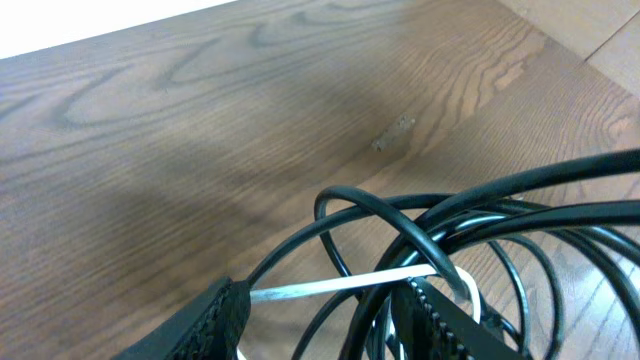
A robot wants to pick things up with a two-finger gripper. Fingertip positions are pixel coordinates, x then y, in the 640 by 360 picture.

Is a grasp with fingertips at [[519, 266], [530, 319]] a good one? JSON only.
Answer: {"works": false, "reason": "slips"}

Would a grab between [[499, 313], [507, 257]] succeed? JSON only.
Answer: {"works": true}

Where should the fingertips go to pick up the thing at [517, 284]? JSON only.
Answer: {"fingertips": [[503, 271], [507, 301]]}

